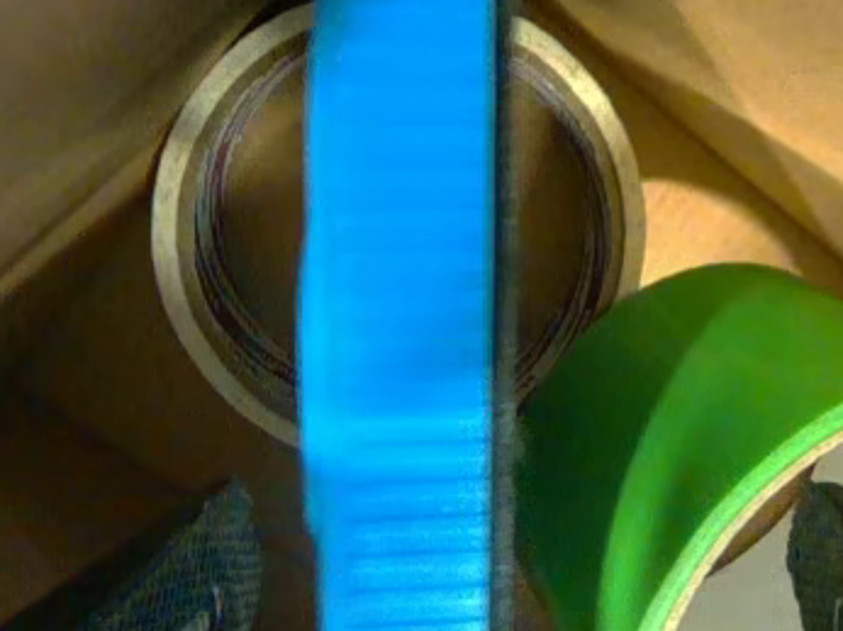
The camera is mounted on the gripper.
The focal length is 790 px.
A card covers exactly one half of the image, left or right. Which half must it be if the tan tape roll at pixel (230, 169) is showing?
right
Which direction word would guide someone correctly about where the tan tape roll at pixel (230, 169) is relative to the green tape roll at pixel (734, 369), right or left?
left
Hooking the green tape roll at pixel (734, 369) and towing it leftward across the picture would take it which way, toward the centre or away from the centre?
toward the centre
